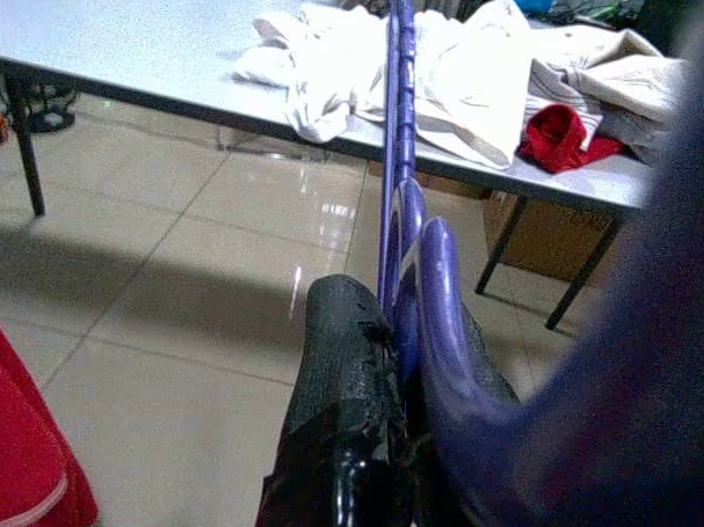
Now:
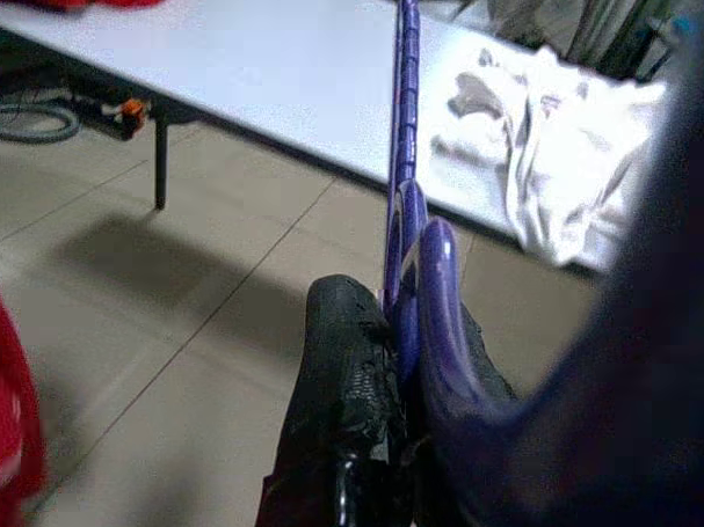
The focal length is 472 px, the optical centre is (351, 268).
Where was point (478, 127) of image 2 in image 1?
[268, 58]
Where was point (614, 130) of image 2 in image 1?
[370, 47]
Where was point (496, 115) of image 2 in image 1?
[283, 48]
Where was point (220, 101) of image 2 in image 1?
[37, 59]
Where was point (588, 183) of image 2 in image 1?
[343, 82]
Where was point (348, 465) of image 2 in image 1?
on the gripper
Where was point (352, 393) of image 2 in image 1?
on the gripper
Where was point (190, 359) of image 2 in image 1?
[95, 344]
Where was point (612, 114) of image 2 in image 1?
[371, 36]
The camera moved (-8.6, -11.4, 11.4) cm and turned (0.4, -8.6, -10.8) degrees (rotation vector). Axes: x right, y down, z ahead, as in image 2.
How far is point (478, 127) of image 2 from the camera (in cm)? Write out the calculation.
Match in image 1: (268, 58)
Lens distortion: small
Without the rotation = (268, 58) rotated by (-0.4, 8.6, 10.8) degrees = (379, 59)
Shift in x = 379 − 478 = -99 px
Pixels from centre = 379 − 351 = 28 px
Depth = (focal length × move right − pixels from centre × move ahead) / shift = (472 × (-8.6) − 28 × 11.4) / (-99) = (-4059.2 − 319.2) / (-99) = -4378.4 / (-99) = 44.2 cm
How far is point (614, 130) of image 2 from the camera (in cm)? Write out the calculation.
Match in image 1: (370, 47)
Lens distortion: small
Without the rotation = (370, 47) rotated by (-0.4, 8.6, 10.8) degrees = (483, 60)
Shift in x = 483 − 614 = -131 px
Pixels from centre = 483 − 351 = 132 px
Depth = (focal length × move right − pixels from centre × move ahead) / shift = (472 × (-8.6) − 132 × 11.4) / (-131) = (-4059.2 − 1504.8) / (-131) = -5564 / (-131) = 42.5 cm
